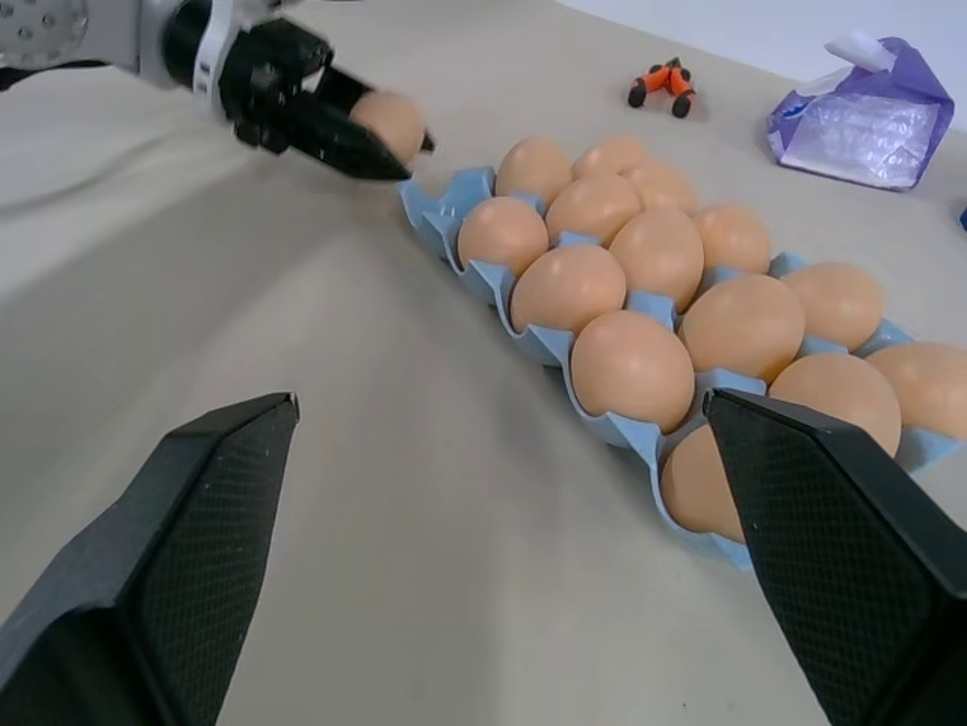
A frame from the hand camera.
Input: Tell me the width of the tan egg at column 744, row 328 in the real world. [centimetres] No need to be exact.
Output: About 4 centimetres.
